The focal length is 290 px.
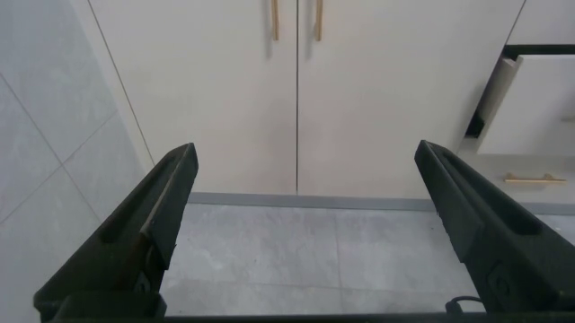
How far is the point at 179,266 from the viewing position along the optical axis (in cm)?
86.6

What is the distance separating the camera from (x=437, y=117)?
27.76 inches

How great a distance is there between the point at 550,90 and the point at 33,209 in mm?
1049

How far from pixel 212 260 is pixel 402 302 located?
0.555 meters

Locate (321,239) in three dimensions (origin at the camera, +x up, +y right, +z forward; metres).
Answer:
(-0.236, 0.109, 0.924)

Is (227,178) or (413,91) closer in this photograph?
(413,91)

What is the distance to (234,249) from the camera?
905mm

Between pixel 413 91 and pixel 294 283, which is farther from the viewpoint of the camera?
pixel 294 283

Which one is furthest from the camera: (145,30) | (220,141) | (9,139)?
(220,141)

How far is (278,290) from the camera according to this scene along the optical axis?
32.15 inches

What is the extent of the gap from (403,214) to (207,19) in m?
0.824

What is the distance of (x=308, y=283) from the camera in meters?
0.830

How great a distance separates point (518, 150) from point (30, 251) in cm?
108.0

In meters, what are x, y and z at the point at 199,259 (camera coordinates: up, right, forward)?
(-0.289, -0.267, 0.882)

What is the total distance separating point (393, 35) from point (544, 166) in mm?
588

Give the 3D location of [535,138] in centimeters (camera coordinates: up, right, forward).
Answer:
(6.6, 62.7, 72.3)

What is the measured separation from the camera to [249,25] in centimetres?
58.1

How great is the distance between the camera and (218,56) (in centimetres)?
62.4

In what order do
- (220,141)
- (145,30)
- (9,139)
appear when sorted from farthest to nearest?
(220,141) > (145,30) > (9,139)

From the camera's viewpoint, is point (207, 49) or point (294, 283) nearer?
point (207, 49)

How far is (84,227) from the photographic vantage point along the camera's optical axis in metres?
0.614

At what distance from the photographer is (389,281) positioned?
828 millimetres

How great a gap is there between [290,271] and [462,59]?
0.692m
